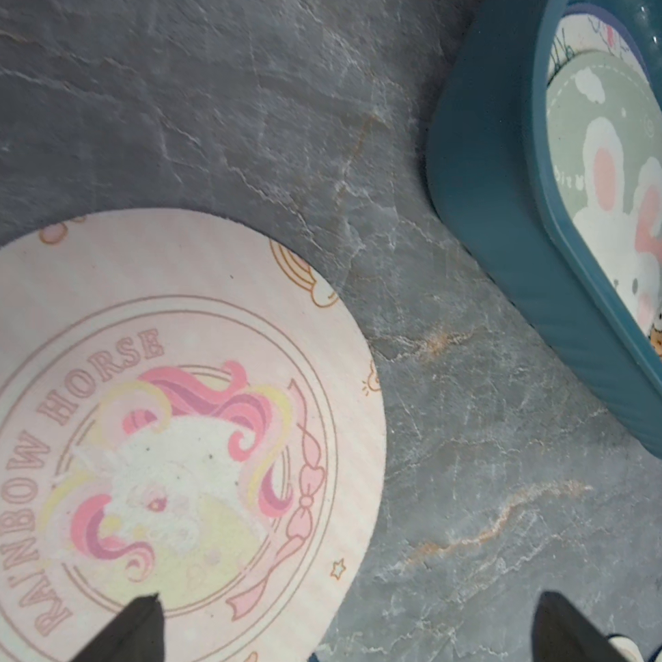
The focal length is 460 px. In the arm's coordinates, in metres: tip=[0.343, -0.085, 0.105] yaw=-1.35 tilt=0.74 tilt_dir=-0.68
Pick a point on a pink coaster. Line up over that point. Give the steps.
Pink coaster: at (107, 454)
Going straight down, the gripper lands at: (194, 501)
Gap right in the picture: about -0.028 m
Gap up in the picture: about 0.021 m
Picture right, in the arm's axes = (cos(yaw), sin(yaw)) = (cos(-1.35), sin(-1.35)) = (0.219, -0.976)
Picture up, in the arm's axes = (-sin(yaw), cos(yaw)) = (0.976, 0.219)
Move = gap right * picture right + gap up * picture up = -0.028 * (0.219, -0.976) + 0.021 * (0.976, 0.219) = (0.014, 0.032) m
New position = tip + move = (0.343, -0.085) + (0.014, 0.032) = (0.357, -0.053) m
Distance to move = sqrt(0.014^2 + 0.032^2) = 0.035 m
Lined up before the move (within 0.02 m)? 0.035 >= 0.02, so no
